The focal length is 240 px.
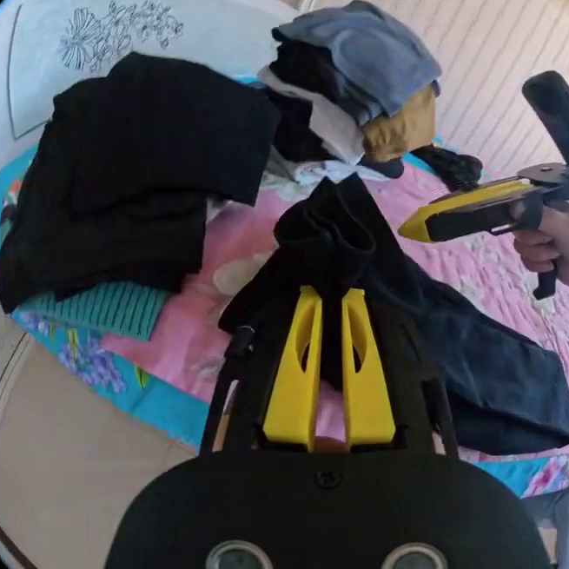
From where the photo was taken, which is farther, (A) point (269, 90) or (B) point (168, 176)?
(A) point (269, 90)

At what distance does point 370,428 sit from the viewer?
5.8 cm

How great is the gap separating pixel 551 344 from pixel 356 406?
0.62m

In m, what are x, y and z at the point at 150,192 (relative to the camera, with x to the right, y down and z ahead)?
(-0.121, -0.079, 0.194)

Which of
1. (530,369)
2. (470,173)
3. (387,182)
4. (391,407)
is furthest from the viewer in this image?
(470,173)

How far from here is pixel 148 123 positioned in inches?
6.96

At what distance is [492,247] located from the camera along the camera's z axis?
49.6 cm

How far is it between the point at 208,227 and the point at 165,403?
0.20 metres

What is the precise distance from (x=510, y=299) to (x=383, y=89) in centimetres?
49.1

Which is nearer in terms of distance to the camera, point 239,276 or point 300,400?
point 300,400

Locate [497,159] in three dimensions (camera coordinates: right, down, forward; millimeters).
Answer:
(1663, -1053, 1313)

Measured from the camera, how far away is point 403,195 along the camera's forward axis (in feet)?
1.66

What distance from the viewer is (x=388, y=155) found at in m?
0.32

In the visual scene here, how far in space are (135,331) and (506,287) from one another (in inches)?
26.45

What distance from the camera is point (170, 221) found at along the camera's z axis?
0.20m

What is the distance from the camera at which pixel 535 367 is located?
22.5cm

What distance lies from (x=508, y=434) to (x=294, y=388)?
30.7 centimetres

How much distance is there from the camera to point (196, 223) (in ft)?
0.72

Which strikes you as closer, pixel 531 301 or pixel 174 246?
pixel 174 246

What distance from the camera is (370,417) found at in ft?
0.20

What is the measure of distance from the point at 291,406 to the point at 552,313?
78.2 centimetres

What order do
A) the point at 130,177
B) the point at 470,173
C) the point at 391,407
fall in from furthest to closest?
the point at 470,173
the point at 130,177
the point at 391,407

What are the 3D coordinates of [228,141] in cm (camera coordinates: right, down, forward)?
(-6.4, -14.7, 23.1)
